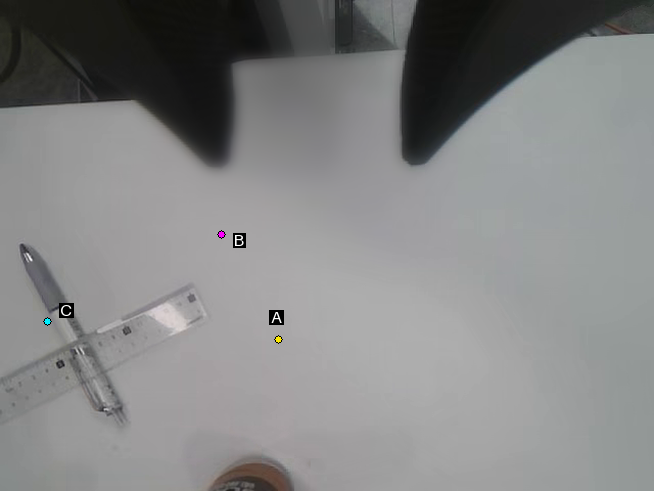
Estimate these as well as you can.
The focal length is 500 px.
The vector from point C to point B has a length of 141 mm.
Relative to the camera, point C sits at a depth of 365 mm.
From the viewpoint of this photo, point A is 353 mm away.
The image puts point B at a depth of 361 mm.
